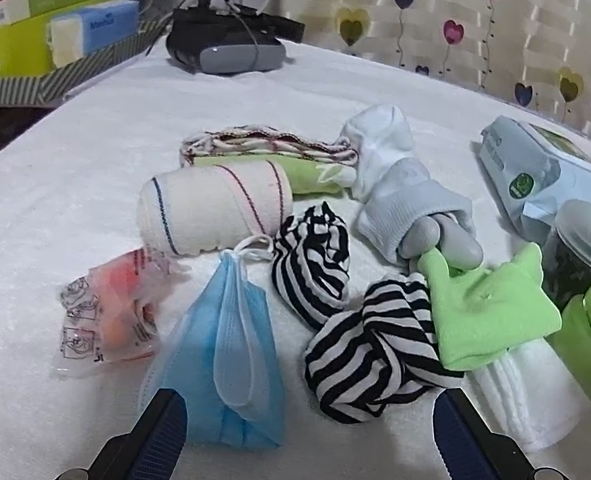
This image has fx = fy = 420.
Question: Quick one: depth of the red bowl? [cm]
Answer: There isn't a red bowl in this view.

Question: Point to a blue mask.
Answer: x=228, y=360

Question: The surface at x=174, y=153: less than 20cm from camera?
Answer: No

